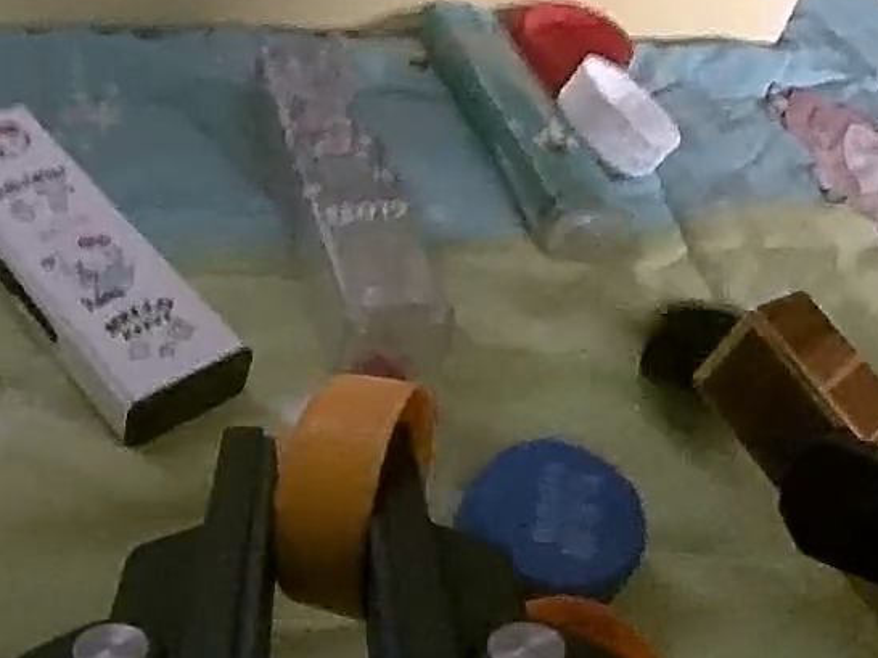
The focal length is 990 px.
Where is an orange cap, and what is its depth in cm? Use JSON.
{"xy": [343, 477], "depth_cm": 10.6}
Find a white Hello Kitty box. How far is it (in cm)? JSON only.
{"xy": [86, 275], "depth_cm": 16.4}
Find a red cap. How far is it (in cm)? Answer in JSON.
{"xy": [560, 37], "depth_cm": 25.3}
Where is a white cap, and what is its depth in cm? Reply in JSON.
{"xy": [616, 115], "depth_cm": 22.3}
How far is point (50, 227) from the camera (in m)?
0.172
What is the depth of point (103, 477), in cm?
14.7
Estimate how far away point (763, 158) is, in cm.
24.7
